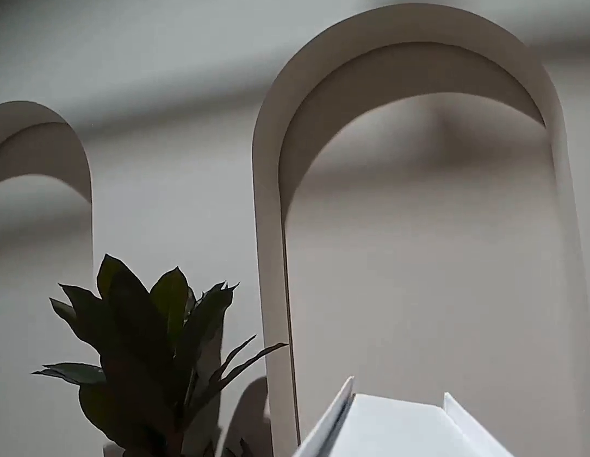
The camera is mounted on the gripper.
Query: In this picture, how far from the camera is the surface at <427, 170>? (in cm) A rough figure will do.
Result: approx. 152 centimetres
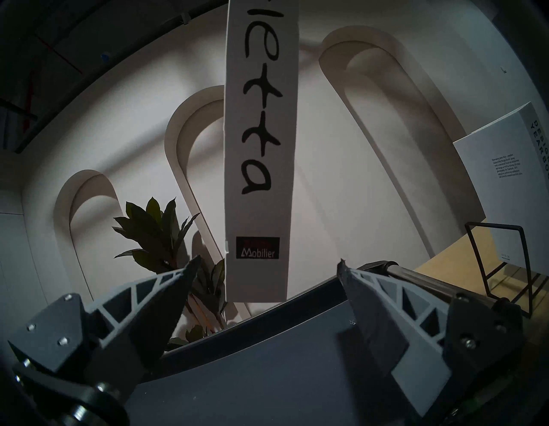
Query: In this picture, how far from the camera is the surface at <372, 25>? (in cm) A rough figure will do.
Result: approx. 141 centimetres
